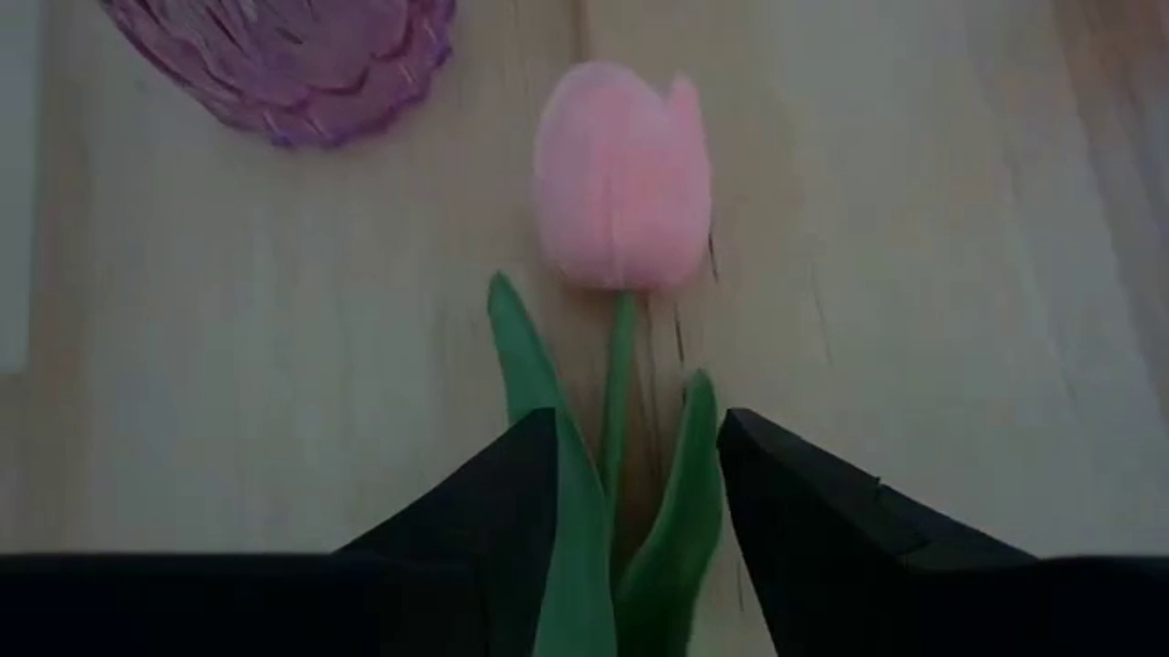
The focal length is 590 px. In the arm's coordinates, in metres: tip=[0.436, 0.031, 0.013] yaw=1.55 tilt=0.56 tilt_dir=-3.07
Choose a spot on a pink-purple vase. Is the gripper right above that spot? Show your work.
Pink-purple vase: at (305, 70)
Where the gripper would land: (643, 434)
Gap right in the picture: about -0.070 m
Gap up in the picture: about 0.074 m
Picture right, in the arm's axes = (cos(yaw), sin(yaw)) = (cos(1.55), sin(1.55)) = (0.021, 1.000)
Picture up, in the arm's axes = (-sin(yaw), cos(yaw)) = (-1.000, 0.021)
Move = gap right * picture right + gap up * picture up = -0.070 * (0.021, 1.000) + 0.074 * (-1.000, 0.021) = (-0.075, -0.068) m
Goal = tip + move = (0.436, 0.031) + (-0.075, -0.068) = (0.361, -0.037) m
Length of the move = sqrt((-0.075)^2 + (-0.068)^2) = 0.101 m
Lined up (within 0.02 m)? 0.101 >= 0.02, so no
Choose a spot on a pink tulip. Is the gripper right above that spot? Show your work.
Pink tulip: at (623, 165)
Where the gripper would land: (643, 434)
Gap right in the picture: about -0.004 m
Gap up in the picture: about 0.050 m
Picture right, in the arm's axes = (cos(yaw), sin(yaw)) = (cos(1.55), sin(1.55)) = (0.021, 1.000)
Picture up, in the arm's axes = (-sin(yaw), cos(yaw)) = (-1.000, 0.021)
Move = gap right * picture right + gap up * picture up = -0.004 * (0.021, 1.000) + 0.050 * (-1.000, 0.021) = (-0.050, -0.003) m
Goal = tip + move = (0.436, 0.031) + (-0.050, -0.003) = (0.386, 0.028) m
Length of the move = sqrt((-0.050)^2 + (-0.003)^2) = 0.050 m
Lined up (within 0.02 m)? 0.050 >= 0.02, so no
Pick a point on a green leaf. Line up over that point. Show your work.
Green leaf: at (660, 586)
Where the gripper would land: (643, 434)
Gap right in the picture: about 0.003 m
Gap up in the picture: about -0.029 m
Picture right, in the arm's axes = (cos(yaw), sin(yaw)) = (cos(1.55), sin(1.55)) = (0.021, 1.000)
Picture up, in the arm's axes = (-sin(yaw), cos(yaw)) = (-1.000, 0.021)
Move = gap right * picture right + gap up * picture up = 0.003 * (0.021, 1.000) + (-0.029) * (-1.000, 0.021) = (0.029, 0.002) m
Goal = tip + move = (0.436, 0.031) + (0.029, 0.002) = (0.465, 0.033) m
Length of the move = sqrt(0.029^2 + 0.002^2) = 0.029 m
Lined up before moving (within 0.02 m)? 0.029 >= 0.02, so no
